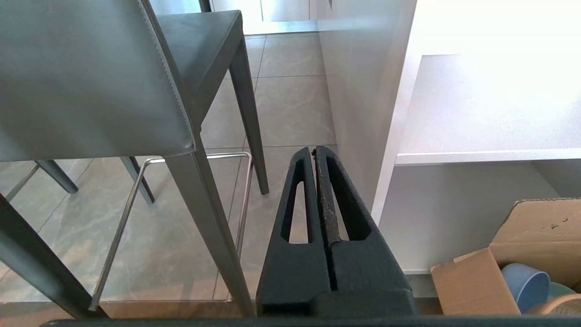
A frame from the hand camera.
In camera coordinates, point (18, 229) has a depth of 0.461 m.
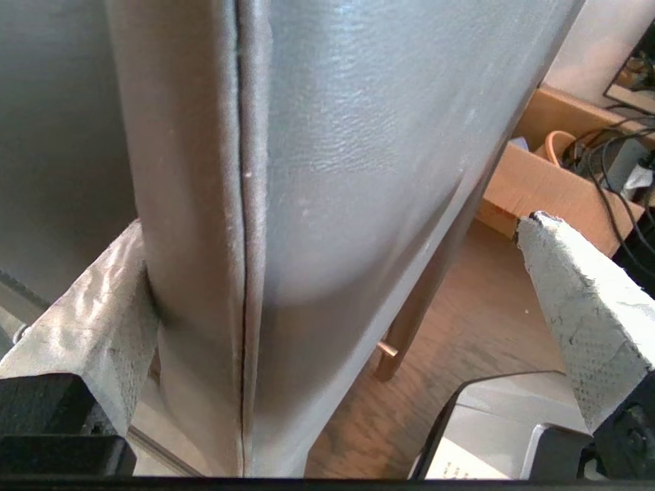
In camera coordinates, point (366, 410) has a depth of 0.736 m.
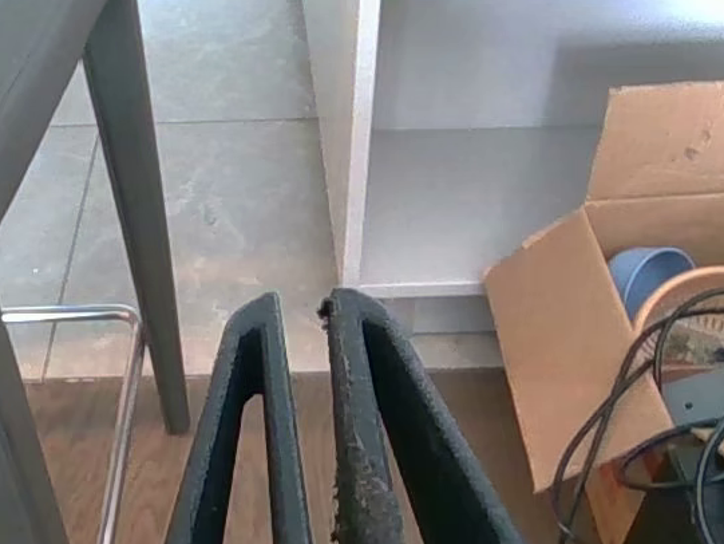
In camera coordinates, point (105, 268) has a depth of 1.072 m.
